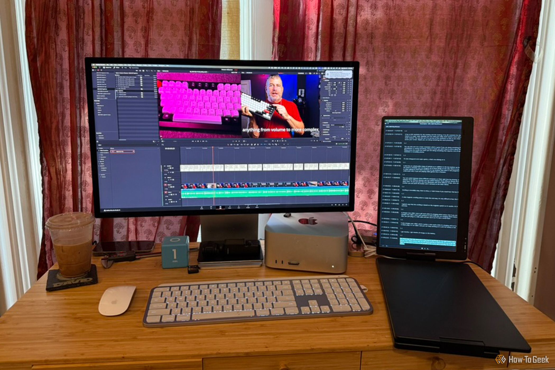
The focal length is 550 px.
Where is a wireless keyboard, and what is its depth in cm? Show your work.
Location: (254, 300)
Opposite edges: (147, 306), (364, 295)
Span in the image = √((364 − 147)² + (306 − 295)²) = 217 px
Actual span ≈ 41.2 cm
Distance from the camera = focal length × actual span ÷ span in the image = 550 × 41.2 ÷ 217 = 104.4 cm
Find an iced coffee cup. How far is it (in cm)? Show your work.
Location: (72, 242)
Opposite edges: (70, 212), (75, 277)
Span in the image = √((75 − 70)² + (277 − 212)²) = 65 px
Actual span ≈ 13.5 cm
Distance from the camera = focal length × actual span ÷ span in the image = 550 × 13.5 ÷ 65 = 114.2 cm
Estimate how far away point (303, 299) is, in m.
1.05
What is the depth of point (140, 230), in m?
1.62
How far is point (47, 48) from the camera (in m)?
1.47
